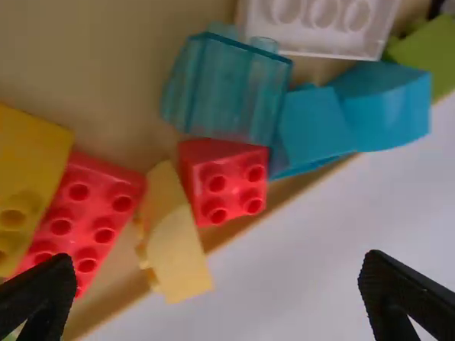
1. Looking from the bottom of the picture upward, is the pale yellow curved block seen at 176,249 seen earlier than the red block seen at 226,181?
yes
2. If you swept your eyes down from the top edge of the picture, which of the pale yellow curved block seen at 176,249 or the red block seen at 226,181 would you come to first?
the red block
